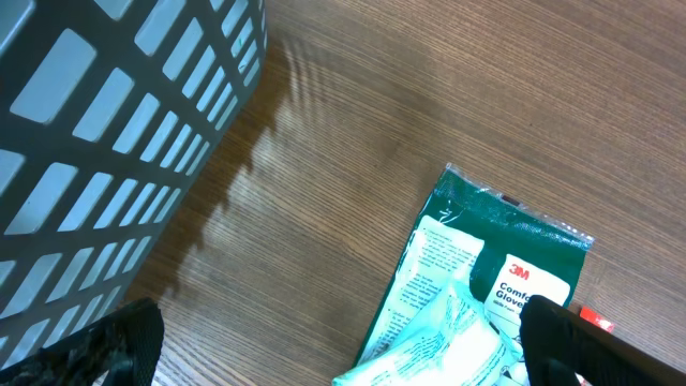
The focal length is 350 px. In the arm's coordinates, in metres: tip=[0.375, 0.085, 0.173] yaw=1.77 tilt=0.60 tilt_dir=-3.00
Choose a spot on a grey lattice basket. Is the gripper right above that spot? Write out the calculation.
Grey lattice basket: pixel (130, 73)
Going straight down, the gripper lands at: (334, 268)
Error right in the picture ≈ -0.074 m
Error up in the picture ≈ 0.078 m
Picture right, in the arm's axes = (cos(yaw), sin(yaw)) = (cos(1.77), sin(1.77)) = (-0.198, 0.980)
Picture up, in the arm's axes = (-sin(yaw), cos(yaw)) = (-0.980, -0.198)
Move = error right · picture right + error up · picture up = -0.074 · (-0.198, 0.980) + 0.078 · (-0.980, -0.198) = (-0.062, -0.088) m
New position = tip + move = (0.375, 0.085) + (-0.062, -0.088) = (0.313, -0.003) m
Distance to move = √((-0.062)² + (-0.088)²) = 0.108 m
Lined up (within 0.02 m)? 0.108 ≥ 0.02, so no
